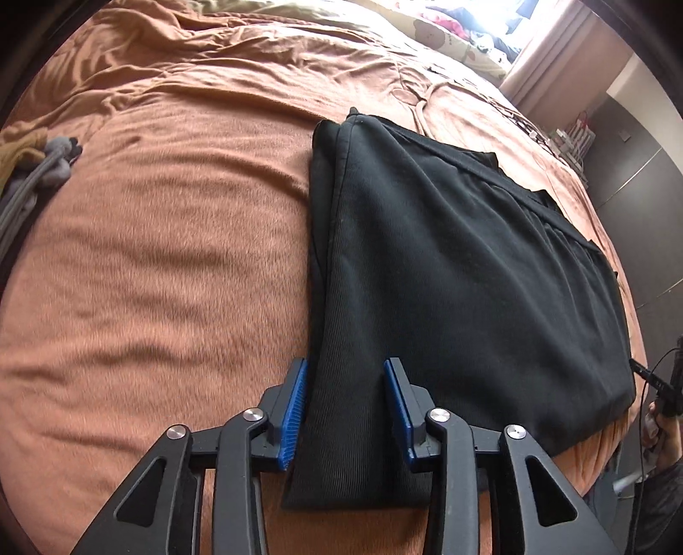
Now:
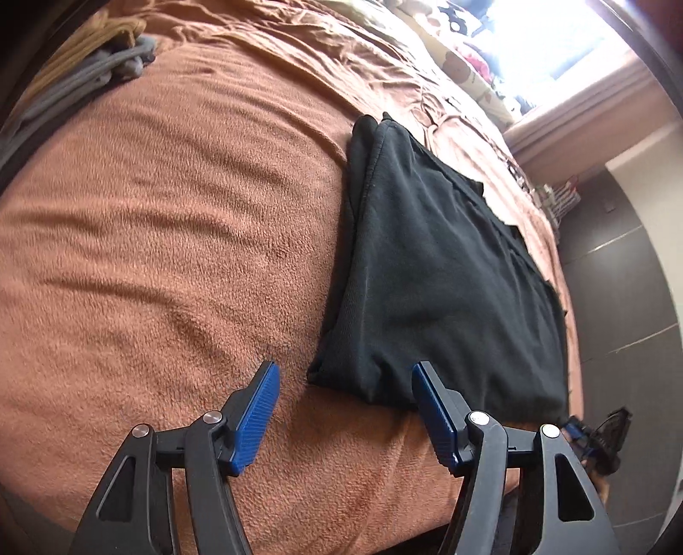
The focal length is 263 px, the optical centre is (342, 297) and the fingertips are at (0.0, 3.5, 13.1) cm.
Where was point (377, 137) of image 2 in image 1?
[340, 144]
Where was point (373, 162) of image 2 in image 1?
[339, 183]
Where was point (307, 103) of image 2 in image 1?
[253, 130]
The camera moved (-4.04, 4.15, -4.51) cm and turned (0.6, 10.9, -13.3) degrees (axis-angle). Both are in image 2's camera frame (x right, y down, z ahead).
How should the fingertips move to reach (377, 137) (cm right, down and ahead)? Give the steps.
In image 1: (340, 144)
Lens distortion: large, but it has little effect on this depth
With the camera's turn undone = (340, 144) rotated by (-0.6, -10.9, 13.3) degrees = (325, 144)
Shift in x = 325 − 377 = -52 px
Pixels from centre = 325 − 342 = -17 px
Depth = (focal length × move right − pixels from centre × move ahead) ÷ shift = (263 × (-4.04) − (-17) × (-4.51)) ÷ (-52) = (-1062.52 − 76.67) ÷ (-52) = -1139.19 ÷ (-52) = 21.9 cm
Right of the camera ≈ 3.3 cm
Down from the camera ≈ -15.5 cm
Offset = (right, down, depth) − fingertips = (3.3, -15.5, 21.9) − (0.0, 3.5, 13.1) = (3.3, -19.0, 8.8) cm
Between the fingers? no
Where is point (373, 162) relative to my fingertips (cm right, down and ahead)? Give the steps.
In image 1: (339, 183)
Lens distortion: large, but it has little effect on this depth
With the camera's turn undone = (339, 183) rotated by (-0.6, -10.9, 13.3) degrees = (315, 182)
Shift in x = 315 − 373 = -58 px
Pixels from centre = 315 − 342 = -27 px
Depth = (focal length × move right − pixels from centre × move ahead) ÷ shift = (263 × (-4.04) − (-27) × (-4.51)) ÷ (-58) = (-1062.52 − 121.77) ÷ (-58) = -1184.29 ÷ (-58) = 20.4 cm
Right of the camera ≈ 2.6 cm
Down from the camera ≈ -11.6 cm
Offset = (right, down, depth) − fingertips = (2.6, -11.6, 20.4) − (0.0, 3.5, 13.1) = (2.6, -15.1, 7.3) cm
Between the fingers? no
